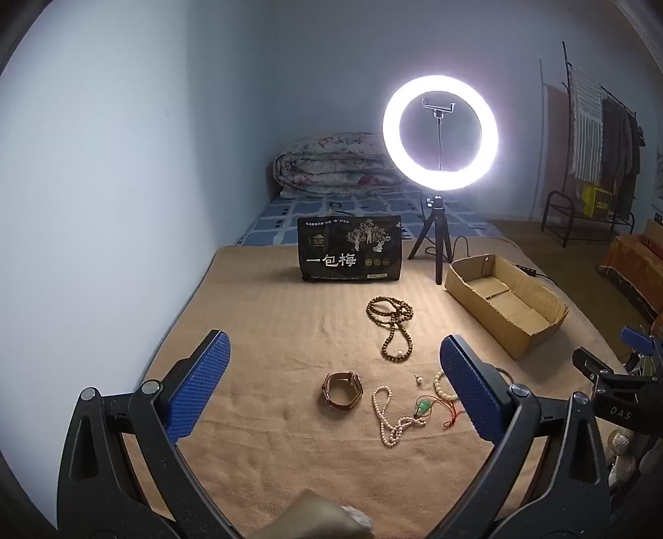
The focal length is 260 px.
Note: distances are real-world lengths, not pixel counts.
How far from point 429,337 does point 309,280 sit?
0.311 meters

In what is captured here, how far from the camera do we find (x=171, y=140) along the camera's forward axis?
460 mm

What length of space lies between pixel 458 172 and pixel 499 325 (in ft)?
1.099

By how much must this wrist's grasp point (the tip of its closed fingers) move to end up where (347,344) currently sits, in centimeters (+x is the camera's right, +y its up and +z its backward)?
(2.7, -10.9, -29.9)

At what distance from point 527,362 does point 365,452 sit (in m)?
0.324

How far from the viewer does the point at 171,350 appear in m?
0.399

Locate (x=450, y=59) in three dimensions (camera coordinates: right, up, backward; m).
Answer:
(0.854, 1.459, -1.265)

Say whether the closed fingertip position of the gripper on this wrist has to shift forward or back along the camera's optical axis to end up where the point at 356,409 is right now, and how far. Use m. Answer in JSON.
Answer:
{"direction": "forward", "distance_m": 0.185}

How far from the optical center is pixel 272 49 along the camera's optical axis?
1158mm

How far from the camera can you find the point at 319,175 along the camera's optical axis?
4.150ft

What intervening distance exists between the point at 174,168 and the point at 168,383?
586 millimetres

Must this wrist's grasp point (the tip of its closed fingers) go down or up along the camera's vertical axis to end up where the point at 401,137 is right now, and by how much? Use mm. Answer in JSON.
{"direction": "up", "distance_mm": 305}

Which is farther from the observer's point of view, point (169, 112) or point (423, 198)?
point (423, 198)

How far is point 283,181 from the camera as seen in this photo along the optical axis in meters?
1.263

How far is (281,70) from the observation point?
1341mm

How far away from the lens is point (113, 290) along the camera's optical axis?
1.029ft

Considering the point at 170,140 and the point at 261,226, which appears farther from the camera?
the point at 261,226

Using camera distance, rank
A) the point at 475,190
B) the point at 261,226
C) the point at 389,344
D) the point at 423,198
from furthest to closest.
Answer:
1. the point at 475,190
2. the point at 423,198
3. the point at 261,226
4. the point at 389,344

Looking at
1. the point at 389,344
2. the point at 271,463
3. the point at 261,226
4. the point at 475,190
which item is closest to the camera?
the point at 271,463

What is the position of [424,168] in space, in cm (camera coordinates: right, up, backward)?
(20.4, 20.4, -51.0)

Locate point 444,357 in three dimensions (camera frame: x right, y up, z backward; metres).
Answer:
(0.051, -0.043, -0.102)

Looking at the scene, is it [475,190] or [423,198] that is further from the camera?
[475,190]

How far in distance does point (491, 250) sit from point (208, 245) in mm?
866

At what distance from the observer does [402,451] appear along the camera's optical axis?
251mm

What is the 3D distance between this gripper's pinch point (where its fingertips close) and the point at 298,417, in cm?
25.9

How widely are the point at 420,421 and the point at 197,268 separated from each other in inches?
24.22

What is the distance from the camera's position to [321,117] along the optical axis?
1.527 metres
